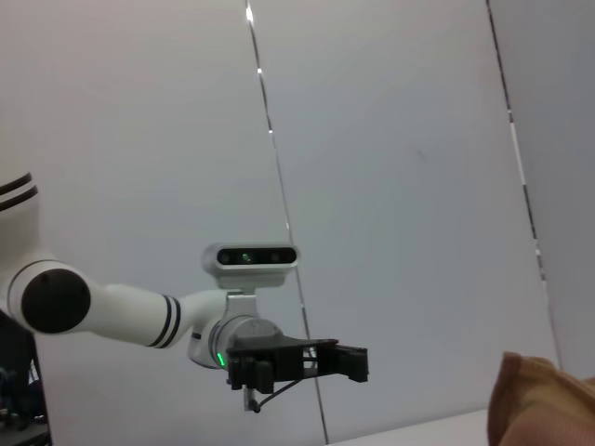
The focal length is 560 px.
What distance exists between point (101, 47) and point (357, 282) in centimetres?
54.3

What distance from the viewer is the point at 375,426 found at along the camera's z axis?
35.90 inches

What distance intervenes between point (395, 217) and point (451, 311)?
0.597 feet

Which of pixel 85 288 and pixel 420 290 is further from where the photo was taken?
pixel 420 290

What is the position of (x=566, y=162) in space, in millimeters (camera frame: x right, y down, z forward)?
(396, -94, 856)

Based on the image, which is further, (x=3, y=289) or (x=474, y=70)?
(x=474, y=70)

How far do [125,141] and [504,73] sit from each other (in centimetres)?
63.9

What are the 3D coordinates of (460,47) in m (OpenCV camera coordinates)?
(0.266, -0.299, 0.961)

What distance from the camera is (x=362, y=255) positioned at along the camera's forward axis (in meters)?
0.921

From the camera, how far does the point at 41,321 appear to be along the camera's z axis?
50.3 cm

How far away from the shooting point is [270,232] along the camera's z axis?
0.901 metres

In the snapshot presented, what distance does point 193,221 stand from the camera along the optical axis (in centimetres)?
88.4

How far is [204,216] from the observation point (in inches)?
34.93

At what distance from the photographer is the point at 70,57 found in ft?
2.843

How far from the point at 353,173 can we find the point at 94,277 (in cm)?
43.7

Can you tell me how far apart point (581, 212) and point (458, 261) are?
7.88 inches

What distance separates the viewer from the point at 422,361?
0.928 meters

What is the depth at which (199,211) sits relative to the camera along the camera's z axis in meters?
0.886

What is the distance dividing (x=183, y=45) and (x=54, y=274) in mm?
506

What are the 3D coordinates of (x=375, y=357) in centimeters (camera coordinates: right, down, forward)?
(11.6, 21.6, 91.7)
